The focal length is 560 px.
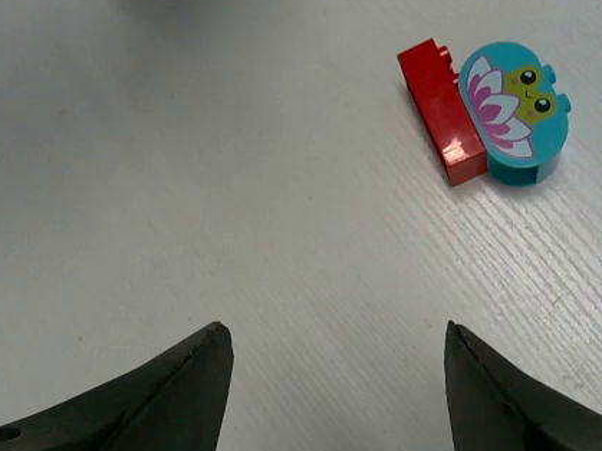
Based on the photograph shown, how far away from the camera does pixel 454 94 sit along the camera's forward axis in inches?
10.31

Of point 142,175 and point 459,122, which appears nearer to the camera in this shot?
point 459,122

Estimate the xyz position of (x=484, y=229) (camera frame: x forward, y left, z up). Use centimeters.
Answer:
(27.4, -9.2, -0.2)

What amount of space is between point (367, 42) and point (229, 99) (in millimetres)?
86

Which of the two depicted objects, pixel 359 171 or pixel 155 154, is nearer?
pixel 359 171

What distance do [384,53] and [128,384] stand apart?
25.5cm

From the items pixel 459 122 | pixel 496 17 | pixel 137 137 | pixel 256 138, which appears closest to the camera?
pixel 459 122

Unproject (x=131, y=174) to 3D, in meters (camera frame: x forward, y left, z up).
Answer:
(0.352, 0.100, 0.030)

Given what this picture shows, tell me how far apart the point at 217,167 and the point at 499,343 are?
0.602 feet

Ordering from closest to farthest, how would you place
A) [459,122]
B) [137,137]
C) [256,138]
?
[459,122], [256,138], [137,137]

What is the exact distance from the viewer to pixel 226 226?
32.3cm

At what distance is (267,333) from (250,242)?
0.052m

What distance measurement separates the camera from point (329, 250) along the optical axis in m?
0.299

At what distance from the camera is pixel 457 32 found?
0.988 ft

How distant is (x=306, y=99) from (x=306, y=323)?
4.91 inches

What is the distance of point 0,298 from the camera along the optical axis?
0.365 m

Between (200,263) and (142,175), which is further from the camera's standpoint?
(142,175)

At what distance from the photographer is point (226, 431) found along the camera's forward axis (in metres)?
0.296

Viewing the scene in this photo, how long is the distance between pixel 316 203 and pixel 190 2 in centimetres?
15.7

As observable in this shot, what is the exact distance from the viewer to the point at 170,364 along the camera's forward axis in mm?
113

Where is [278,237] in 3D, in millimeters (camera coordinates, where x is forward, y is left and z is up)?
(310, 12, -7)

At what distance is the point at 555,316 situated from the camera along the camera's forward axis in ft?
0.830

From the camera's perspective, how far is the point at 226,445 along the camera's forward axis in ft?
0.965
